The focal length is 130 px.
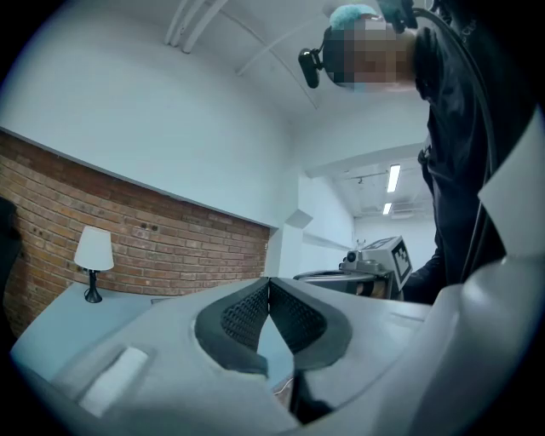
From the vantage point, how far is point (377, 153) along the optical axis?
99.8 centimetres

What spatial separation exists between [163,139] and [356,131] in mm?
1777

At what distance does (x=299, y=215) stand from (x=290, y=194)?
238 millimetres

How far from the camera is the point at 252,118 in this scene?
1.16m

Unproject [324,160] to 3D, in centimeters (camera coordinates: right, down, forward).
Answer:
(59.4, -64.1, 131.8)

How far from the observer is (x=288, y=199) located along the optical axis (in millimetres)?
1356

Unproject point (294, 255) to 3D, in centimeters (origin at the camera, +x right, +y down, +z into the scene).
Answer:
(25.5, 44.5, 143.2)

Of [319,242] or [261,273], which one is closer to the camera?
[261,273]

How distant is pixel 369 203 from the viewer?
3.95 metres

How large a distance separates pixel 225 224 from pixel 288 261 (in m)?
0.77

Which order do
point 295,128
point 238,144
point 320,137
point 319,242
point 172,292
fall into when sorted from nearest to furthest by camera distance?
point 172,292
point 238,144
point 320,137
point 295,128
point 319,242

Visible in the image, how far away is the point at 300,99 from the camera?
4.504 feet

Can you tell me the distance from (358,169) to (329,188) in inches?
33.98

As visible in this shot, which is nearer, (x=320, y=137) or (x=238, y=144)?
(x=238, y=144)

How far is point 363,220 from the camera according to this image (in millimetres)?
4836

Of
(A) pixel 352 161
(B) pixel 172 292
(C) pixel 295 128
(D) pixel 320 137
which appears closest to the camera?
(B) pixel 172 292

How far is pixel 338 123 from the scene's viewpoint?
1287mm

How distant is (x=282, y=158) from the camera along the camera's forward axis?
4.895 feet

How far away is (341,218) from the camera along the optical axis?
347.4cm

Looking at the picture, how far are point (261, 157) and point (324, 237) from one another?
1.93 m

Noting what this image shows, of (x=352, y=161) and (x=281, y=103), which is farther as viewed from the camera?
(x=281, y=103)

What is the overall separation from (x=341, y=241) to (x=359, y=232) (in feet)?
7.31

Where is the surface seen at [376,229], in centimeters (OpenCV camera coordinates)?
(431.8, 50.2, 443.2)
